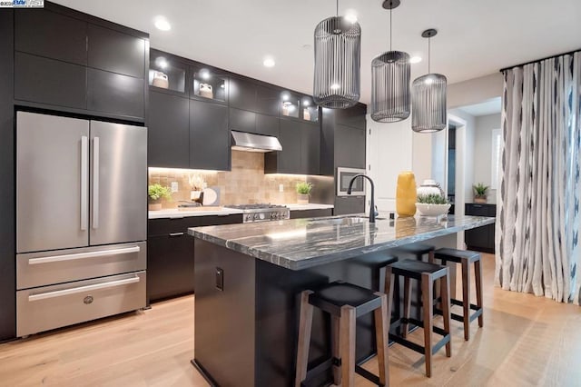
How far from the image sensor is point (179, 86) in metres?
3.56

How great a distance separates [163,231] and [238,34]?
2091 millimetres

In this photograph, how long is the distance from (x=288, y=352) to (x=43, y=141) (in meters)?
2.42

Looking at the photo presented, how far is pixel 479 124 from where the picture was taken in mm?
6348

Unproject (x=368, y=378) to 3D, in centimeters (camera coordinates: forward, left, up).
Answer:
(167, -42, -101)

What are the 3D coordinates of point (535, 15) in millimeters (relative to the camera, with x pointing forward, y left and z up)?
(2592, -2070, 1502)

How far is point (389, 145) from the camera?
517 cm

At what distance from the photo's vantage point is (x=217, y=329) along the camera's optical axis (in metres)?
1.79

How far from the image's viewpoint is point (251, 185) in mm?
4609

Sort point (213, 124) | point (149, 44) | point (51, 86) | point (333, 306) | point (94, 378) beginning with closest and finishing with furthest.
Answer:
point (333, 306) < point (94, 378) < point (51, 86) < point (149, 44) < point (213, 124)

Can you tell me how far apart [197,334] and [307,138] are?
11.6ft

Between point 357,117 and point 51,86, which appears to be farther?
point 357,117

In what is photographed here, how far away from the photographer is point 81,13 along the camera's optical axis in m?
2.60

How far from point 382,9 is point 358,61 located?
0.84 m

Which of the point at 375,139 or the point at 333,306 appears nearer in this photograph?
the point at 333,306

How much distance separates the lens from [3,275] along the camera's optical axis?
90.3 inches

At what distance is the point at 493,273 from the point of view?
14.3ft

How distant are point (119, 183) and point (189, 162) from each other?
0.94 m

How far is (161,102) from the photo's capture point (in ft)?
10.9

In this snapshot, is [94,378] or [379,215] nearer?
[94,378]

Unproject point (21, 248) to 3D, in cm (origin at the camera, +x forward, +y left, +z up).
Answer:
(233, 205, -42)

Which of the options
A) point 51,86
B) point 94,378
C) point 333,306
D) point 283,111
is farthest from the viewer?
point 283,111

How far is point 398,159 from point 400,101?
9.15ft
